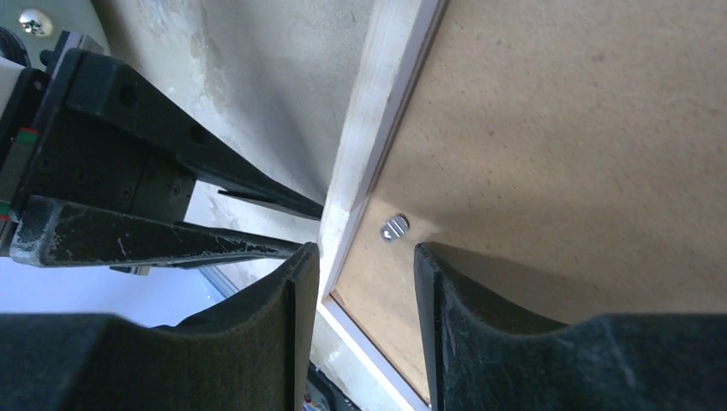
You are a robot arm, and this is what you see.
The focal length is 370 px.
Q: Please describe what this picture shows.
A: The picture shows black gripper fingers in the foreground near a small silver metal piece on a speckled brown surface with a pale raised border, with another black two-fingered device at the left.
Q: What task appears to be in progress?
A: The gripper appears to be lining up to pick up the small metal piece.
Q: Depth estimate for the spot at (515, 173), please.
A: About 0.112 meters.
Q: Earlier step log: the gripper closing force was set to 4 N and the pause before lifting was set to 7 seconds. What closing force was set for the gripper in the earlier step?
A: The gripper closing force was set to 4 N.
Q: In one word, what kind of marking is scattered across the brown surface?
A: Speckles
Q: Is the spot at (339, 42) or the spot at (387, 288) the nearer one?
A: The spot at (339, 42).
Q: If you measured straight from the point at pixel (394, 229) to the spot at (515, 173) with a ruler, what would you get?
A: About 0.064 meters.
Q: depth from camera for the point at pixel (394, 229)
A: About 0.164 meters.
